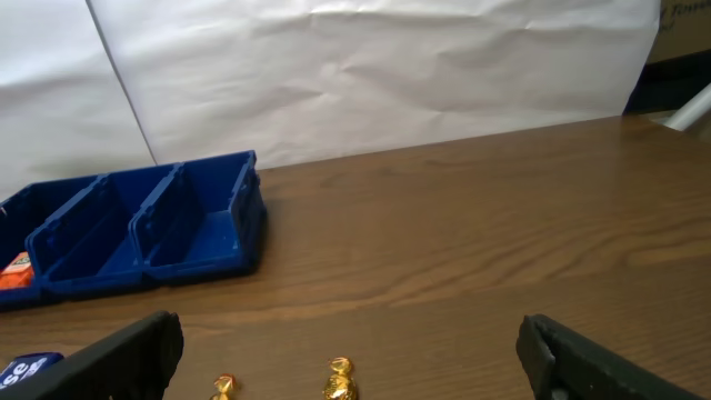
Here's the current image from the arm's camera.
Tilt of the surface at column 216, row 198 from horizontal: 86°
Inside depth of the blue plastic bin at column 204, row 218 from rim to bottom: 78 mm
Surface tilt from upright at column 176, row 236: 3°
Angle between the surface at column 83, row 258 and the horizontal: 86°
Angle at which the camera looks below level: 30°
